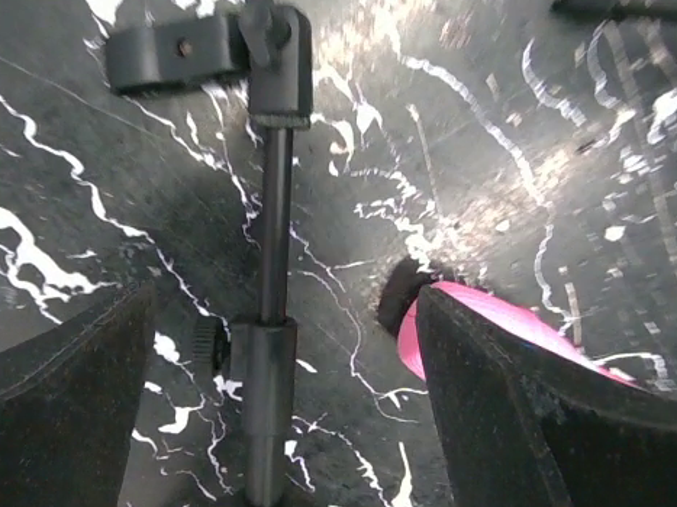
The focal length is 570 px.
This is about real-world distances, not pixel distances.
distance from pixel 74,251 to pixel 625,416:
214 millimetres.
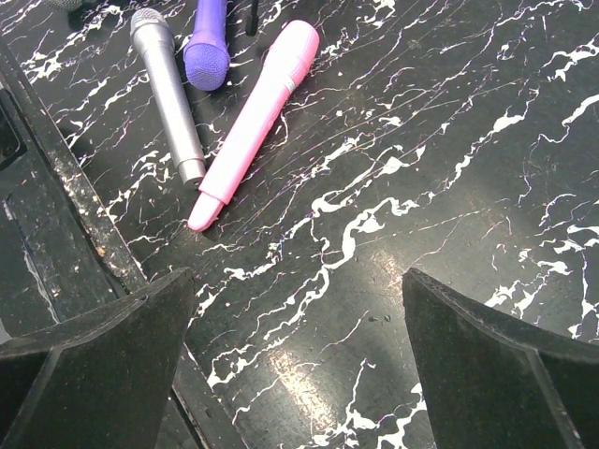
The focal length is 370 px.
distance from pixel 526,35 to pixel 102,144:
471 millimetres.
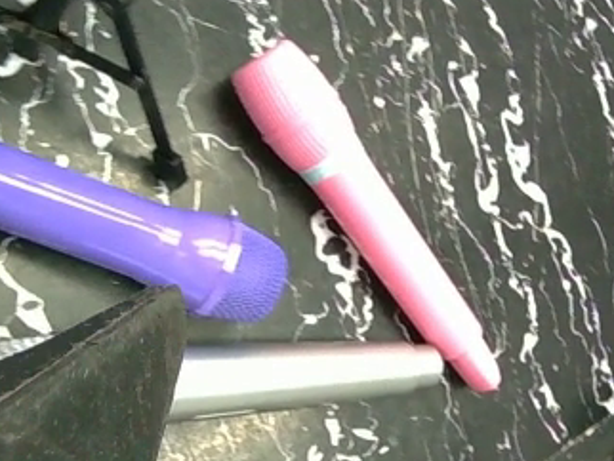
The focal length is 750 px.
distance from pixel 370,370 to pixel 443,280:
72 millimetres.
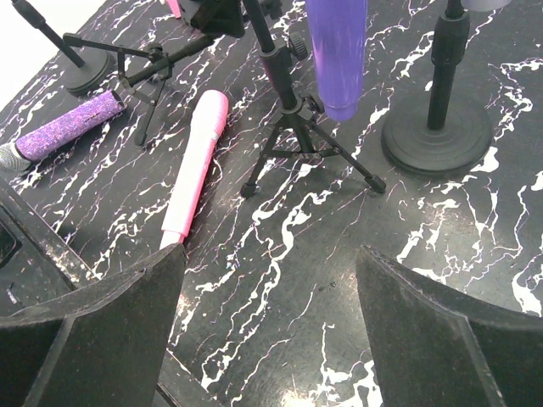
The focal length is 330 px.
distance from pixel 307,148 to pixel 512,23:
294 millimetres.
